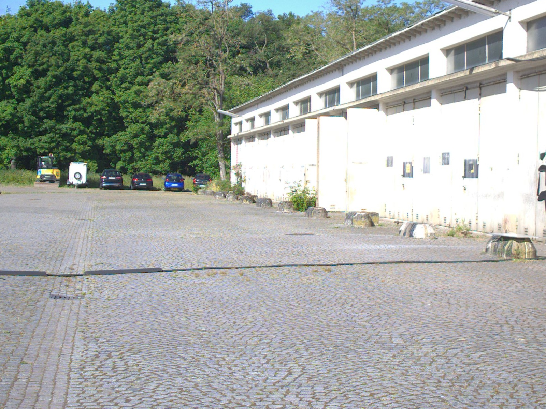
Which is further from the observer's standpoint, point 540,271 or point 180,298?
point 540,271

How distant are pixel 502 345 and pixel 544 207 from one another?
1517 centimetres

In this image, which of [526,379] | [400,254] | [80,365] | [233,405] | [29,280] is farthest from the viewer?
[400,254]

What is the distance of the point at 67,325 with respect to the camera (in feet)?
40.6

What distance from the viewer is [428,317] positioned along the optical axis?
1232 cm

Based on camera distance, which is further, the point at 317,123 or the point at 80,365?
the point at 317,123

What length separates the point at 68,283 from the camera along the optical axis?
16647mm

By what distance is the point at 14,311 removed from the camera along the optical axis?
42.7ft

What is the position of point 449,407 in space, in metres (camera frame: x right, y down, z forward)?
(1.17, 1.33, 7.73)

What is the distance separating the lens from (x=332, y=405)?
781 centimetres

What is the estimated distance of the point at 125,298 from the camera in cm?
1475

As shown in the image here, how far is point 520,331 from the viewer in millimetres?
11314

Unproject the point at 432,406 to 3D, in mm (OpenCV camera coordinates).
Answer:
(1060, 1333, 7780)

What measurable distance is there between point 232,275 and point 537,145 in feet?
34.7

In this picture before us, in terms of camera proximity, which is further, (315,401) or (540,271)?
(540,271)

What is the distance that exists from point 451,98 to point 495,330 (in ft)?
69.4

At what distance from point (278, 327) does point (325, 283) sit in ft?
15.2

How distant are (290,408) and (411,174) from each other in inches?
1128

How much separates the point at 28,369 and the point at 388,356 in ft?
9.73

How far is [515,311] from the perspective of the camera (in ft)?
42.0

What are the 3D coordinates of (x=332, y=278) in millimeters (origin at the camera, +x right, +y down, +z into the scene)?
(859, 1064, 16787)

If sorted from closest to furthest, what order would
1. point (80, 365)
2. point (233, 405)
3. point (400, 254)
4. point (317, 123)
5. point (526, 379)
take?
point (233, 405), point (526, 379), point (80, 365), point (400, 254), point (317, 123)

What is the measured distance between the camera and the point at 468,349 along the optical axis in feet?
33.4
